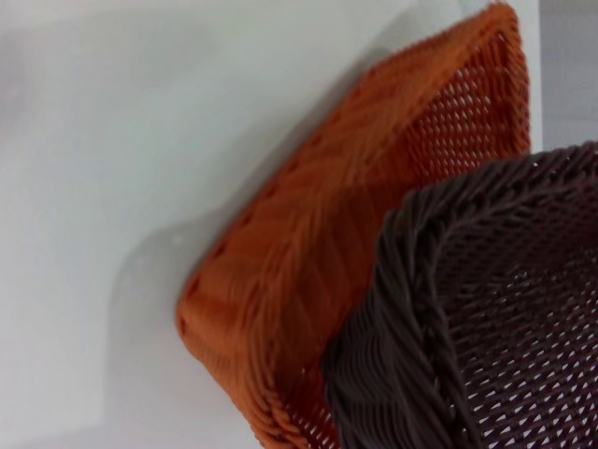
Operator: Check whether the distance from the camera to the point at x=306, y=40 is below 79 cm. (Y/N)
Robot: Y
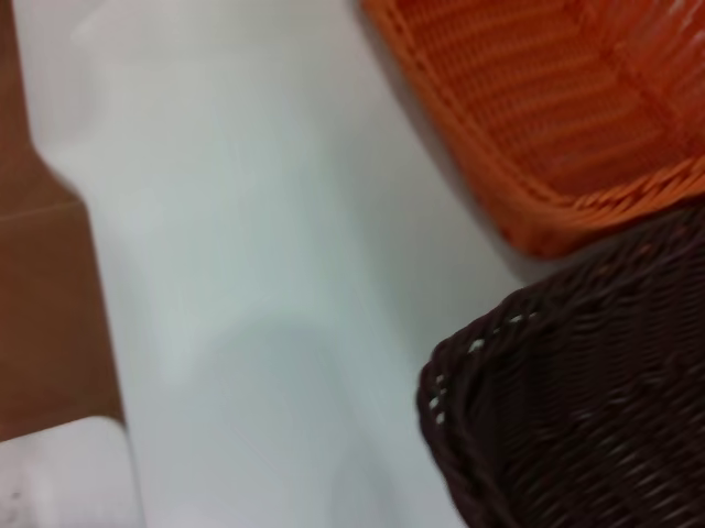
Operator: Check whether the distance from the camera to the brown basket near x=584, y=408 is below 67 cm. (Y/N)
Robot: Y
